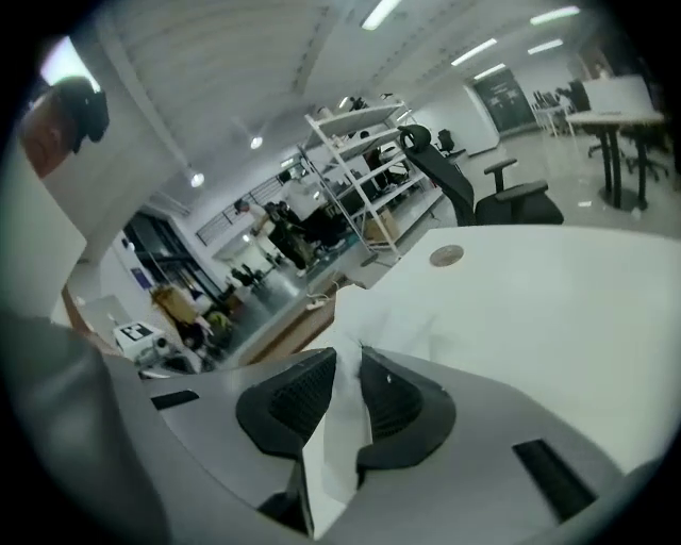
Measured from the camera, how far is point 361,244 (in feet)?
8.470

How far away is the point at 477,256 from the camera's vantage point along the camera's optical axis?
0.203m

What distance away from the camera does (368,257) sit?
251.0 cm

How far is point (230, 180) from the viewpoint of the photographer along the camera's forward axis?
17.579 feet

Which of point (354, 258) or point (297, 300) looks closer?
point (297, 300)

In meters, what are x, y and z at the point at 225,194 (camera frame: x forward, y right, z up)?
(5.439, -5.196, 3.291)

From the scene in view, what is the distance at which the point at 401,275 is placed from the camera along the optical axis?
284 millimetres

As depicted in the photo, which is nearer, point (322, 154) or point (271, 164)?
point (322, 154)

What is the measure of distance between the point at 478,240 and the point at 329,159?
203.6 centimetres

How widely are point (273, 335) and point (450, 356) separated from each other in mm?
2022

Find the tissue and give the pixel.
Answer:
(343, 420)

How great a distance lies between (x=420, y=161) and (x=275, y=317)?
7.354ft

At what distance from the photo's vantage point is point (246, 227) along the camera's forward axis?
603.3 centimetres

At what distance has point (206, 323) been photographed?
2002 mm

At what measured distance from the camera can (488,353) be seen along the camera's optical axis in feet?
0.355

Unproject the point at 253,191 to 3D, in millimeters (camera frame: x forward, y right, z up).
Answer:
(6088, -4170, 3585)

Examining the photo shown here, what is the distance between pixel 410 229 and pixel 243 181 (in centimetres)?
717.6

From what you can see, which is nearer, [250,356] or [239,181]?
[250,356]
